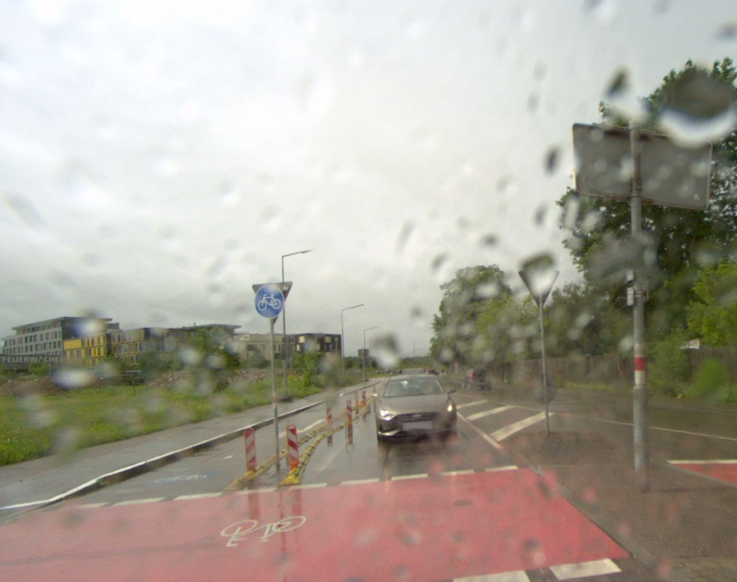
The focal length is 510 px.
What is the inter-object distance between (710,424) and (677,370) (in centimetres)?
300

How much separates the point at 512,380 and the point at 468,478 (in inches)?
1564

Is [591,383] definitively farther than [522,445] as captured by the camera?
Yes

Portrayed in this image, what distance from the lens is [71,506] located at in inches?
329

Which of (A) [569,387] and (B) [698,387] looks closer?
(B) [698,387]

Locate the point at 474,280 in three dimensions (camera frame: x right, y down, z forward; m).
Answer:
(12.41, -1.29, 57.80)

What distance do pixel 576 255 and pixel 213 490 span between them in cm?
3489

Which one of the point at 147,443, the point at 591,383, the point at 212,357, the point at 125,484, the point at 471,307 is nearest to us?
the point at 125,484

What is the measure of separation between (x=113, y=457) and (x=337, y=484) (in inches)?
267

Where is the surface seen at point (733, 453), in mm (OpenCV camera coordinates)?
(6489, 2813, 7557)

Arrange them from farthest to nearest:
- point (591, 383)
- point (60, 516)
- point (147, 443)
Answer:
point (591, 383) → point (147, 443) → point (60, 516)

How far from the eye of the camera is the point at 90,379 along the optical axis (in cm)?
6760

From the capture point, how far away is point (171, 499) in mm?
7972

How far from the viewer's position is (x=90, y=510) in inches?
316

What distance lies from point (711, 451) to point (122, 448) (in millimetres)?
13298

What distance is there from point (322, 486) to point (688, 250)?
37623 millimetres

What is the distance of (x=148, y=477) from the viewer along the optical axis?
10319 millimetres

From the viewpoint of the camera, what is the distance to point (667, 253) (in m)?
32.3

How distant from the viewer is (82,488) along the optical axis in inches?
361

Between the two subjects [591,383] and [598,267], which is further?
[598,267]

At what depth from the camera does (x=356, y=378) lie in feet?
223

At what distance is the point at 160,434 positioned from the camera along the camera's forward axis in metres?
16.1

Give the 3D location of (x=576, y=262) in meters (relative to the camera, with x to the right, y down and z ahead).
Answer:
(16.24, -2.44, 37.84)
